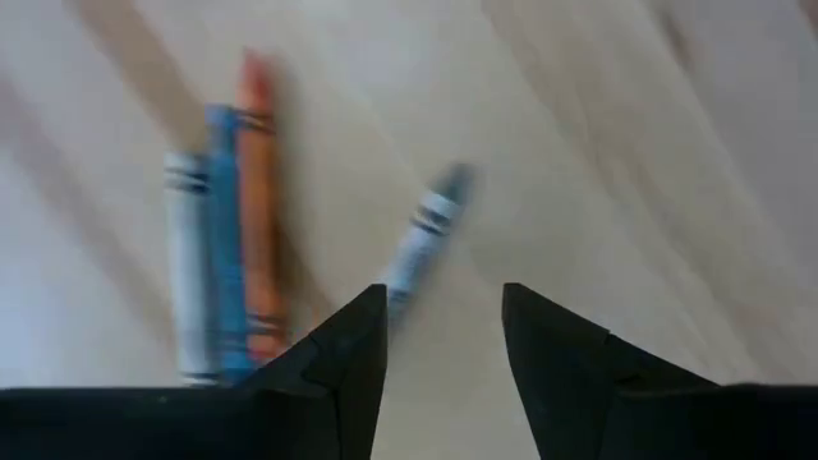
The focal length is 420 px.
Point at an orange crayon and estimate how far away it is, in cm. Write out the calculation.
Pixel: (269, 337)
Endpoints: (240, 209), (278, 206)
Apparent size = √((278 − 240)² + (209 − 206)²) = 38 px
Actual size ≈ 1.2 cm
Depth = focal length × actual size ÷ apparent size = 420 × 1.2 ÷ 38 = 13.3 cm
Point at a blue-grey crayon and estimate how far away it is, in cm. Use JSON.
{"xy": [185, 179], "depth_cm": 12.4}
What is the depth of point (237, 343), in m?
0.128
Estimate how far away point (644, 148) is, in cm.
13.5
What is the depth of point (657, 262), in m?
0.138
